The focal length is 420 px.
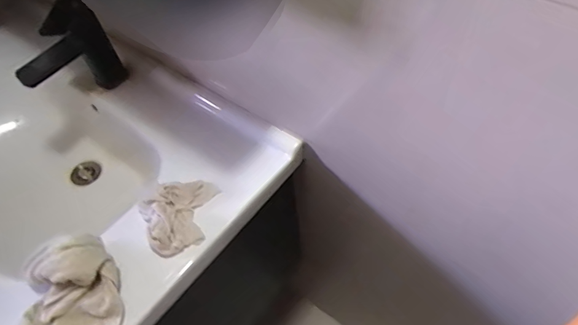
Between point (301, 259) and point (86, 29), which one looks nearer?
point (86, 29)

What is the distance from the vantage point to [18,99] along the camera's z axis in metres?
0.845

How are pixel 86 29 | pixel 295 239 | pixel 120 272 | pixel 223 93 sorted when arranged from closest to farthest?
1. pixel 120 272
2. pixel 86 29
3. pixel 223 93
4. pixel 295 239

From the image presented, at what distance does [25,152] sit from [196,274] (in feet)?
1.829

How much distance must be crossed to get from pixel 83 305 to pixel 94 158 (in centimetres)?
44.3

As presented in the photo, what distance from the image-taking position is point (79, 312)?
0.545 meters

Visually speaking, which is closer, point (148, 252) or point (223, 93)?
point (148, 252)

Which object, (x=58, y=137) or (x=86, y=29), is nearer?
(x=86, y=29)

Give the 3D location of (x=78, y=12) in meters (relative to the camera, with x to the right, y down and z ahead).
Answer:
(-0.334, -0.238, 0.687)

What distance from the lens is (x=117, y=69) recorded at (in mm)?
845

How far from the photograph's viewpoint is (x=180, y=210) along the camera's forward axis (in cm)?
63.0

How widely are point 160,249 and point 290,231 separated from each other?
1.361 feet

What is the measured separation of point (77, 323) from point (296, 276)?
1.780ft

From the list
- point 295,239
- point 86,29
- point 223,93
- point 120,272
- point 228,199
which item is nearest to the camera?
point 120,272

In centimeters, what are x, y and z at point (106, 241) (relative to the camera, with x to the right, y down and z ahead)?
(-26.3, 11.4, 62.0)

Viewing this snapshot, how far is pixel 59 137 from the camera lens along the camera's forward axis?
0.893m

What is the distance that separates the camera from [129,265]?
0.591 metres

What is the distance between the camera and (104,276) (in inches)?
21.65

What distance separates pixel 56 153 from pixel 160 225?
18.02 inches

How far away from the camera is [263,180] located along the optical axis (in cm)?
64.6

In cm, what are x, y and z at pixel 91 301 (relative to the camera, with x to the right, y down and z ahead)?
(-24.9, 17.6, 54.3)

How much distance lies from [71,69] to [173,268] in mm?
435

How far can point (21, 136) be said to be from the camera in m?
0.888
